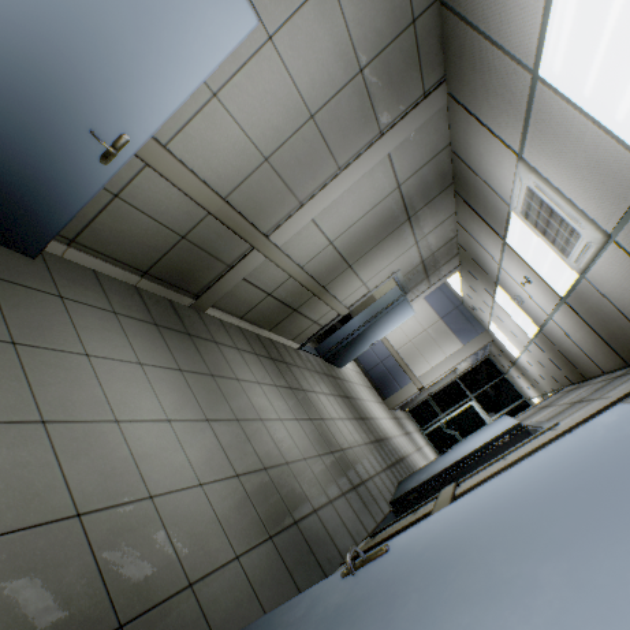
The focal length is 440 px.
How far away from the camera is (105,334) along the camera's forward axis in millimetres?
2984

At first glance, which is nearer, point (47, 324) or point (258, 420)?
point (47, 324)

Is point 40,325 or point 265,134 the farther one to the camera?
point 265,134

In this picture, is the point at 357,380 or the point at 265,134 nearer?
the point at 265,134

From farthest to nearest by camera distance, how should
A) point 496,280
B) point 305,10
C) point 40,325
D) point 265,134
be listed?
point 496,280, point 265,134, point 305,10, point 40,325

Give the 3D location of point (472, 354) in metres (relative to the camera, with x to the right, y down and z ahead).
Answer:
(4.15, 1.12, 12.24)

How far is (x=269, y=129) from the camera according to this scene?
3496mm

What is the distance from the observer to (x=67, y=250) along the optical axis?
3.17 m

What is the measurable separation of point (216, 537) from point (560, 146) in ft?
11.8

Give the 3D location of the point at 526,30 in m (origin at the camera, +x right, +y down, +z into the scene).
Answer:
(1.26, -1.71, 2.94)

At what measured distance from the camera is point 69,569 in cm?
162

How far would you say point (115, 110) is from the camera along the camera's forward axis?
242cm

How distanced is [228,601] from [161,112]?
2.82m

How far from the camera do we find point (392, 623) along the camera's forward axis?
1014 millimetres

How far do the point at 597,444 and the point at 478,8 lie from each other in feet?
9.93

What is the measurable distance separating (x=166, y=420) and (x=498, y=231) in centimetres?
480

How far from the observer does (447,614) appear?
2.98 ft

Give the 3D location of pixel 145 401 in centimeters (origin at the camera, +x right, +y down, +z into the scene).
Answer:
(-117, 59, 285)

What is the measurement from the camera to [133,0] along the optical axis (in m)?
2.12

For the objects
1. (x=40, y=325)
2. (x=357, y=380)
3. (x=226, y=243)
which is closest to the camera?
(x=40, y=325)

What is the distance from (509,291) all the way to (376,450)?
3.42 meters

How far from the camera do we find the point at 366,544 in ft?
12.6

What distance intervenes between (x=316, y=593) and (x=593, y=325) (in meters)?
4.88
